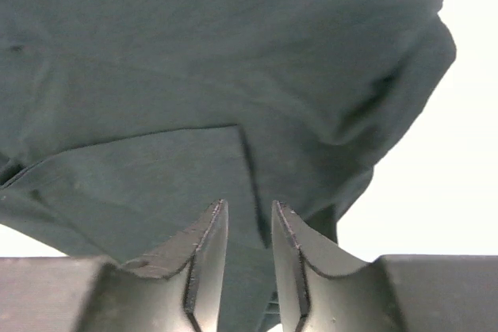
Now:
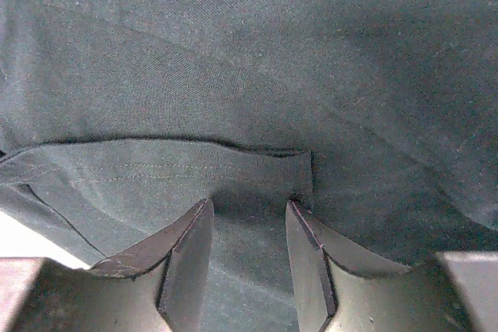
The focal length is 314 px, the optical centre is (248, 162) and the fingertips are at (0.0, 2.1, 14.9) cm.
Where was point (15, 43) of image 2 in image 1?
[50, 84]
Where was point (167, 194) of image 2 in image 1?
[154, 175]
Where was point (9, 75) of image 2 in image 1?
[41, 106]
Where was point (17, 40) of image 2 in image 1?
[52, 82]
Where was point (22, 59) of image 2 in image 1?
[53, 94]
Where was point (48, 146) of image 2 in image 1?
[67, 152]
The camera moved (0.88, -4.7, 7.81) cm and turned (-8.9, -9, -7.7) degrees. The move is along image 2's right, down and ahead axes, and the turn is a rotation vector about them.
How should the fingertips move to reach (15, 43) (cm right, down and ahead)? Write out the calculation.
Same point in image 1: (50, 84)
Lens distortion: small
Corrected for the turn = (50, 84) rotated by (8.9, 9, 7.7) degrees = (119, 16)
Shift in x = 119 − 15 = 104 px
Pixels from centre = 119 − 248 = -129 px
Depth = (focal length × move right − pixels from centre × move ahead) / shift = (314 × 0.88 − (-129) × 7.81) / 104 = (276.32 − (-1007.49)) / 104 = 1283.81 / 104 = 12.3 cm
Right of the camera ≈ -9.3 cm
Down from the camera ≈ -4.8 cm
From the fingertips = (right, down, depth) − fingertips = (-9.3, -4.8, 12.3) − (0.0, 2.1, 14.9) = (-9.3, -6.9, -2.6) cm
If I closed now, would that point be between the fingertips? no
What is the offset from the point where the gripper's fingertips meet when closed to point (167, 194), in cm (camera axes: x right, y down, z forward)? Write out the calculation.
Same point in image 1: (154, 175)
Lens distortion: small
Corrected for the turn = (154, 175) rotated by (8.9, 9, 7.7) degrees = (208, 117)
Shift in y = 117 − 194 = -77 px
Pixels from centre = 117 − 162 = -45 px
Depth = (focal length × move down − pixels from centre × move ahead) / shift = (314 × (-4.7) − (-45) × 7.81) / (-77) = (-1475.8 − (-351.45)) / (-77) = -1124.35 / (-77) = 14.6 cm
Right of the camera = (x − centre x) × depth / focal length = (167 − 248) × 14.6 / 314 = -3.8 cm
Down from the camera = (y − centre y) × depth / focal length = (194 − 162) × 14.6 / 314 = 1.5 cm
From the fingertips = (right, down, depth) − fingertips = (-3.8, 1.5, 14.6) − (0.0, 2.1, 14.9) = (-3.8, -0.6, -0.3) cm
If I closed now, would that point be between the fingertips? maybe
